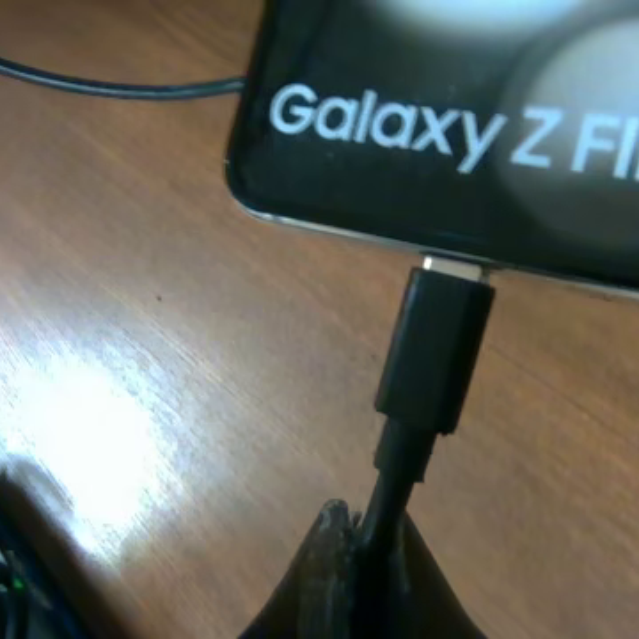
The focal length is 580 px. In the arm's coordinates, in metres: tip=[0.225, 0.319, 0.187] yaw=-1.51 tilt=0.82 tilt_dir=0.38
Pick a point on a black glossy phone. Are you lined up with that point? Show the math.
Black glossy phone: pixel (607, 142)
Where the gripper would land if lowered straight down: (504, 524)
Offset right in the image ≈ 0.039 m
Offset up in the image ≈ 0.040 m
Image right, in the arm's axes = (cos(yaw), sin(yaw)) = (cos(-1.51), sin(-1.51)) = (0.061, -0.998)
Image up, in the arm's axes = (-sin(yaw), cos(yaw)) = (0.998, 0.061)
Move = offset right * image right + offset up * image up = 0.039 * (0.061, -0.998) + 0.040 * (0.998, 0.061) = (0.042, -0.036) m
Target = tip + move = (0.225, 0.319) + (0.042, -0.036) = (0.267, 0.283) m
Distance to move = sqrt(0.042^2 + (-0.036)^2) = 0.055 m
Lined up (within 0.02 m)? 0.055 >= 0.02, so no
